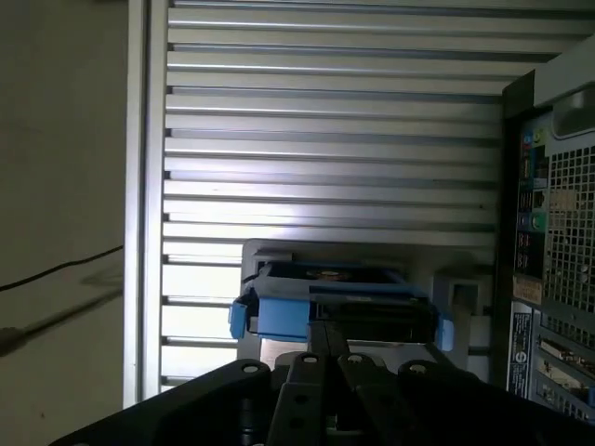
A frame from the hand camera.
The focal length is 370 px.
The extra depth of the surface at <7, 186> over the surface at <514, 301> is 32.1 inches.
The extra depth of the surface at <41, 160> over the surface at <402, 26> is 31.4 inches.
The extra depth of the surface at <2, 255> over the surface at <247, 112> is 31.6 inches.
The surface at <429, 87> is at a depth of 13.3 inches.
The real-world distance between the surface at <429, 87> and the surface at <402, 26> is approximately 2.4 inches.
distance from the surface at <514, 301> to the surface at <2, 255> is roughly 54.9 inches
